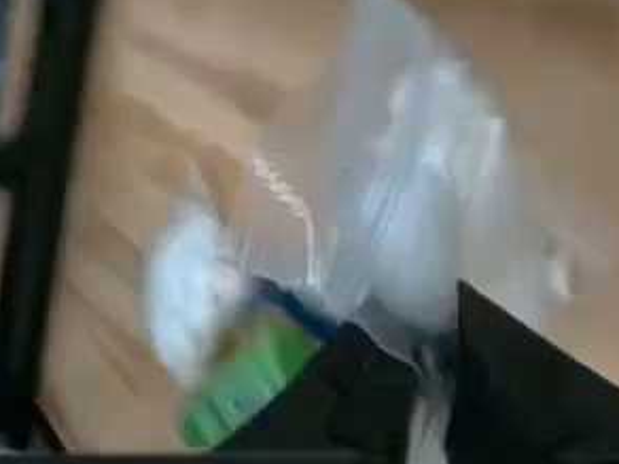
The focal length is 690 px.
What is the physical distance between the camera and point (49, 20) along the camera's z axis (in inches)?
19.63

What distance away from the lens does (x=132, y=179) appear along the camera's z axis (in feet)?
1.488

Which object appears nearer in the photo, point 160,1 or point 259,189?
point 259,189

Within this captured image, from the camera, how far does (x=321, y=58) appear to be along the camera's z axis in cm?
31.2

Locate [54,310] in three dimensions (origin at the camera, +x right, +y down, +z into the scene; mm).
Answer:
(-196, 60, 554)

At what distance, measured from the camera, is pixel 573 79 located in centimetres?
21.8

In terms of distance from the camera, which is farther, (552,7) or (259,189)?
(259,189)

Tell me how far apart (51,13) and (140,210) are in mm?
168

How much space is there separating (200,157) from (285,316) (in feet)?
0.388

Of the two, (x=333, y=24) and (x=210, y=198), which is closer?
(x=333, y=24)

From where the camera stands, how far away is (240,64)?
0.361 meters

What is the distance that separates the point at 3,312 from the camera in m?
0.584

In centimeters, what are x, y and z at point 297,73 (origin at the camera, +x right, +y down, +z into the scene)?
(-0.5, -7.5, 32.6)

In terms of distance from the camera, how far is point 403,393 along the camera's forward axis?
69mm

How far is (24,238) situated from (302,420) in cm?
52.9

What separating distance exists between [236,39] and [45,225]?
0.822ft

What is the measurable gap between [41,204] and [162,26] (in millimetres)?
183

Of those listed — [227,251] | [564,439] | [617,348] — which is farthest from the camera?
[227,251]

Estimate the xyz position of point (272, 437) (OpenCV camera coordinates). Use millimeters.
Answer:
(-3, 18, 61)

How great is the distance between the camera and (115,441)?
476 mm

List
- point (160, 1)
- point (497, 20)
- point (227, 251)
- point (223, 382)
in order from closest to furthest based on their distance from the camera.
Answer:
point (497, 20) < point (223, 382) < point (227, 251) < point (160, 1)

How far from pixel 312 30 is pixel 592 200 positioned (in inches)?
6.25

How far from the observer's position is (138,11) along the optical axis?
1.450 ft
